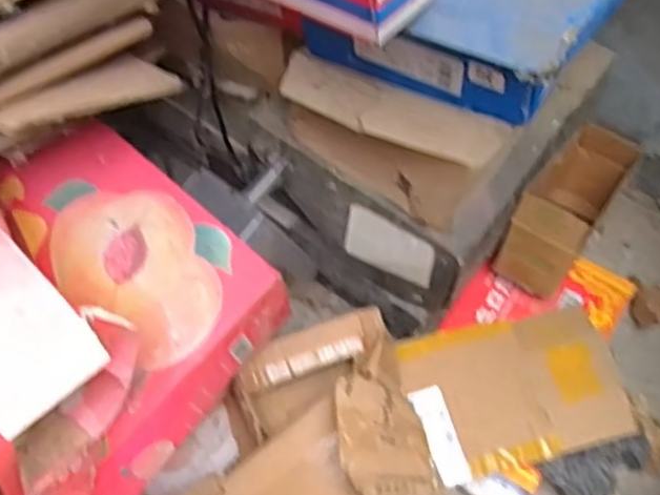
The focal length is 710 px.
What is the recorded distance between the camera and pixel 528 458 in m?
0.75

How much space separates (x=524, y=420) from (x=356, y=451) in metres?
0.21

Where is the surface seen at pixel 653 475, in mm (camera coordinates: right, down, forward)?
(356, 251, 784)

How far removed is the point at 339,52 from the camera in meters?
0.62

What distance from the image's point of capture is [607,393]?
2.511 ft

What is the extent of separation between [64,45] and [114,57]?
6.8cm

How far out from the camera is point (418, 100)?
23.95 inches

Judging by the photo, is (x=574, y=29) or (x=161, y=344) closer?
(x=574, y=29)

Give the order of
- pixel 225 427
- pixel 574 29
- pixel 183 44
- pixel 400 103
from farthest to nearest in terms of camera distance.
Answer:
pixel 225 427, pixel 183 44, pixel 400 103, pixel 574 29

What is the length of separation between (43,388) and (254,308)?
0.19m

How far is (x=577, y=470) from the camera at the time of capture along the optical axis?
75.3 cm

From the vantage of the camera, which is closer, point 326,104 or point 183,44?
point 326,104

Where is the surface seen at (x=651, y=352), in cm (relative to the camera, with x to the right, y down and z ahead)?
(39.5, 12.9, 87.0)

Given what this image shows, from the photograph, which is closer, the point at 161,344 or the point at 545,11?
the point at 545,11

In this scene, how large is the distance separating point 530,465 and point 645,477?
145mm

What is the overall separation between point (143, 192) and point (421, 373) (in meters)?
0.36

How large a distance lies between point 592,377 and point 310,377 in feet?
1.01

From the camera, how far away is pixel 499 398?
785 mm

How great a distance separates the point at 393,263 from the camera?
74.7cm

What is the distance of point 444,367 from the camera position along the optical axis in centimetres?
80.5

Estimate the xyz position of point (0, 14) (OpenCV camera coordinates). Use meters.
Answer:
(-0.227, -0.161, 0.497)

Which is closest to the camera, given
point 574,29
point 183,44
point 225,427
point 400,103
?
point 574,29

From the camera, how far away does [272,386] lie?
0.76 m
